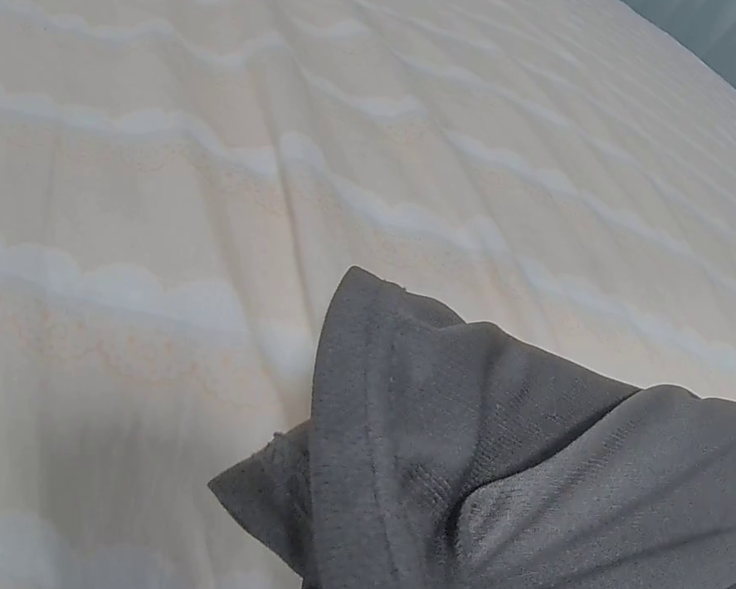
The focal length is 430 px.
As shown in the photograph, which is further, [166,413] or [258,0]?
[258,0]

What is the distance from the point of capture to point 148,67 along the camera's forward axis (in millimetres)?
192

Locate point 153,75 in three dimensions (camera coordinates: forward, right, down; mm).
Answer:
(189, -101, -106)

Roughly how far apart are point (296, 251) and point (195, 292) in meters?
0.037

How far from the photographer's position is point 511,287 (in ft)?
0.560

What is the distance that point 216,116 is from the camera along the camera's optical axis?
0.595 feet

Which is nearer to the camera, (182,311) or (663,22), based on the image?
(182,311)

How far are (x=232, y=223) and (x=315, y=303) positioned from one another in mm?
43

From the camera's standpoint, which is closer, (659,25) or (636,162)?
(636,162)

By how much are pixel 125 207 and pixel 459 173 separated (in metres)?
0.142

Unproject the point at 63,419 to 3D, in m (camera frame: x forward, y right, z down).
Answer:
(0.098, -0.081, 0.029)

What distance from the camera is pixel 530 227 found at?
0.199 m

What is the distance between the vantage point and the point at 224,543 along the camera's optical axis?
0.092 meters

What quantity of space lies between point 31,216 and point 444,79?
0.752 ft

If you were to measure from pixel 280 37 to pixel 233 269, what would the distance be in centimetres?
15.7

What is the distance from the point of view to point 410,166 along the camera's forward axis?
0.195 meters

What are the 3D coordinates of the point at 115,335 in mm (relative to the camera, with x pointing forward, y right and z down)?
(116, -73, 9)

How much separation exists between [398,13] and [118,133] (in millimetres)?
239

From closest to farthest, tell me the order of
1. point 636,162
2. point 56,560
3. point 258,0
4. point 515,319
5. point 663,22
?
point 56,560
point 515,319
point 258,0
point 636,162
point 663,22

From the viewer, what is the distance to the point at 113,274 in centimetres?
12.6

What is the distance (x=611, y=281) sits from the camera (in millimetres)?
198

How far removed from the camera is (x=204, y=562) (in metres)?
0.089

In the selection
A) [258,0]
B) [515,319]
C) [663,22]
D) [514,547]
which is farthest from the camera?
[663,22]
